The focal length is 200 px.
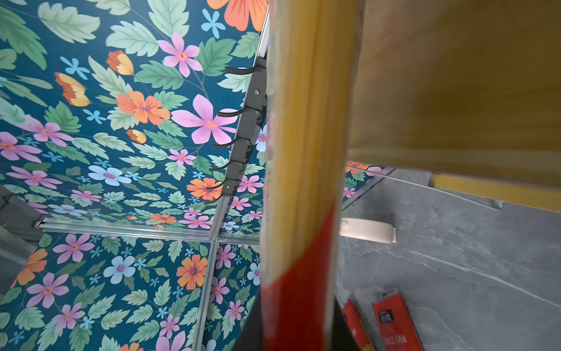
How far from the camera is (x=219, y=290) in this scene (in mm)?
794

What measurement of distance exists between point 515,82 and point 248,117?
0.34m

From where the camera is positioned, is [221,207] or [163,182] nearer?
[163,182]

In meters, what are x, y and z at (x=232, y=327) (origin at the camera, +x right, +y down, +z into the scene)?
(-0.235, 0.569, 0.749)

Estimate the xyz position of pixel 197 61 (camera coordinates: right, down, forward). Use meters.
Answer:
(-0.158, -0.165, 0.320)

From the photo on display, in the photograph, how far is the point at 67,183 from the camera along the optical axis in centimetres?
51.8

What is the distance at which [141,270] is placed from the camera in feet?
2.37

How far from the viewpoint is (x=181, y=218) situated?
2.424 ft

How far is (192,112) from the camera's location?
392mm

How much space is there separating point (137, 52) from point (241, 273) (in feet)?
2.69

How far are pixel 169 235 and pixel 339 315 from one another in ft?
3.03

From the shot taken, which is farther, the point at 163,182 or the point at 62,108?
the point at 163,182

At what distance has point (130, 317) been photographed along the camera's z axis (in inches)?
25.67

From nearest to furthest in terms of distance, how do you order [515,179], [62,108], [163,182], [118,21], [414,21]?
1. [515,179]
2. [414,21]
3. [118,21]
4. [62,108]
5. [163,182]

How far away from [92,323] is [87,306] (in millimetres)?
52

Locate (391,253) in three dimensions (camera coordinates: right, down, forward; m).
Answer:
(0.238, 0.192, 0.479)

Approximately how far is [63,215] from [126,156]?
441 mm

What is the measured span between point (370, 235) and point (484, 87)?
1.284 ft

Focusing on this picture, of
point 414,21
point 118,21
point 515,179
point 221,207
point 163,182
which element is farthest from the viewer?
point 221,207

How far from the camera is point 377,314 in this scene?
0.45 m

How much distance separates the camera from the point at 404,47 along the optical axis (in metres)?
0.12

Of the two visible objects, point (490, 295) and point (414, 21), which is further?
point (490, 295)

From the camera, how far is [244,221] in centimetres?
80.9
